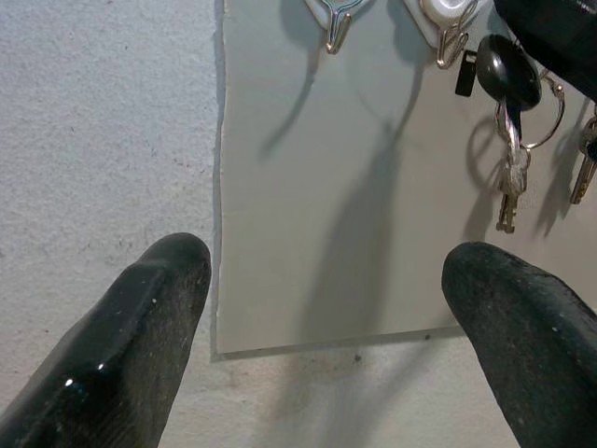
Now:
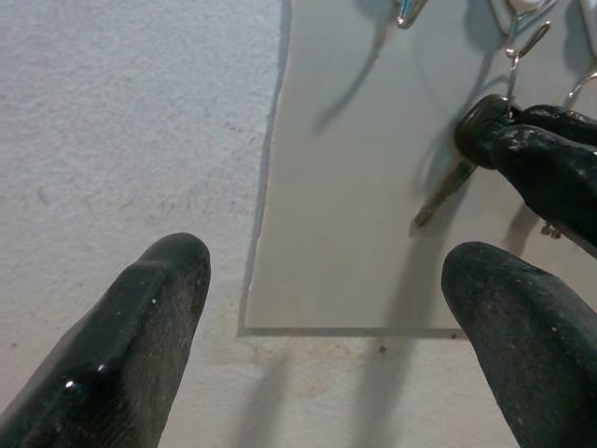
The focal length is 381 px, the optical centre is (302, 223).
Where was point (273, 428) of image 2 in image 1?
out of view
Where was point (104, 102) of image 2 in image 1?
[50, 152]
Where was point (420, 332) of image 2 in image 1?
[392, 337]
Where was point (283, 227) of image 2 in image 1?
[242, 252]
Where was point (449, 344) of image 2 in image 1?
[423, 346]
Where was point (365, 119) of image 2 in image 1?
[308, 141]
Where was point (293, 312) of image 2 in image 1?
[264, 332]
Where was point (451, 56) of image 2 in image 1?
[384, 73]
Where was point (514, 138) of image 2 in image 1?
moved
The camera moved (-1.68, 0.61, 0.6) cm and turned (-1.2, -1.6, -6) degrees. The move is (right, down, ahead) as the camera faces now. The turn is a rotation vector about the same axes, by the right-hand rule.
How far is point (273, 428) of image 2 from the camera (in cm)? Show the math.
Same point in image 1: out of view, so can't triangulate
Depth by eye ≈ 24.0 cm
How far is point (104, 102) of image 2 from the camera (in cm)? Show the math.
Same point in image 1: (50, 152)
Lens distortion: small
Without the rotation = (50, 152) rotated by (1.2, 1.6, 6) degrees = (73, 120)
Disparity in x = 73 − 104 = -31 px
Pixels from centre = 73 − 302 = -229 px
Depth = (focal length × move right − pixels from centre × move ahead) ÷ disparity = (381 × (-1.68) − (-229) × 0.6) ÷ (-31) = (-640.08 − (-137.4)) ÷ (-31) = -502.68 ÷ (-31) = 16.2 cm
